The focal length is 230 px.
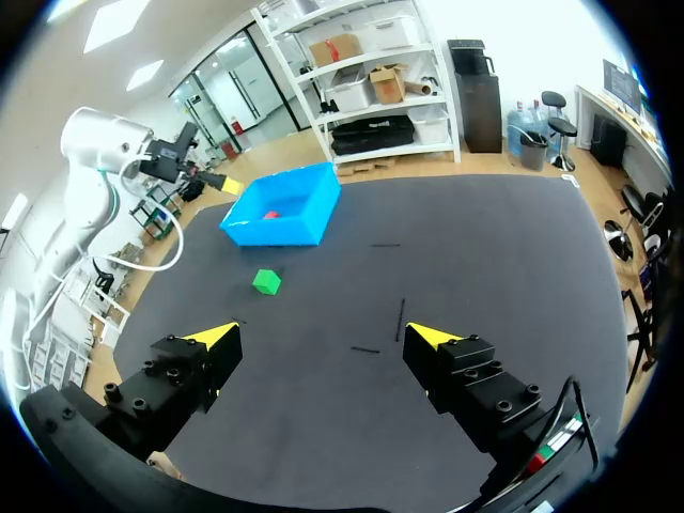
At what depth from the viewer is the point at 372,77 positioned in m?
1.177

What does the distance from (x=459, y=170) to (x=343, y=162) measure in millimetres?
1040

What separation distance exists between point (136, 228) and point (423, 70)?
503.5 cm

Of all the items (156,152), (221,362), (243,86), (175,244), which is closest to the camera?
(221,362)

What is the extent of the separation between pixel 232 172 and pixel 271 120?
1199mm

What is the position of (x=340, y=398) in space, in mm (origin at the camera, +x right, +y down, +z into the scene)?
(12, 173, 222)

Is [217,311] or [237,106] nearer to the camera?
[217,311]

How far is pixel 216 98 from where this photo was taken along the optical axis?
316.4 cm

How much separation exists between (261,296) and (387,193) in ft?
1.000

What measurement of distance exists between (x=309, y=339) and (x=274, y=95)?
4.052 metres

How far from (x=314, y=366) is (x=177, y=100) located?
529.6 centimetres

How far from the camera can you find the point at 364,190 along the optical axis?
1.508 ft

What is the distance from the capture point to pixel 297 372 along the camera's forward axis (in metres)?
0.262

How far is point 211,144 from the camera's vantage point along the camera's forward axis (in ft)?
12.212

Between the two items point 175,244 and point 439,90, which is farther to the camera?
point 439,90

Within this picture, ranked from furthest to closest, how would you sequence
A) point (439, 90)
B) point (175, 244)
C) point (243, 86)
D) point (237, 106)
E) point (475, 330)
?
point (237, 106) > point (243, 86) > point (439, 90) > point (175, 244) > point (475, 330)

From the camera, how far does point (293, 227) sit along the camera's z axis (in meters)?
0.375

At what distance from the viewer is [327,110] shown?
164.5 centimetres

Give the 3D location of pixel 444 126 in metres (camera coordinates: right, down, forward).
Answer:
(0.869, -0.936, 1.384)

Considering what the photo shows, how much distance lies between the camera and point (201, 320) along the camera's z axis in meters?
0.391

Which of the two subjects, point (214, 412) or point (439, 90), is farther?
point (439, 90)

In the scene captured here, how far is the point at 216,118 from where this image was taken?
11.367 ft

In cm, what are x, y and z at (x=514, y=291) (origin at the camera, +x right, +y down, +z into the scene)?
(23.4, 5.3, 21.2)
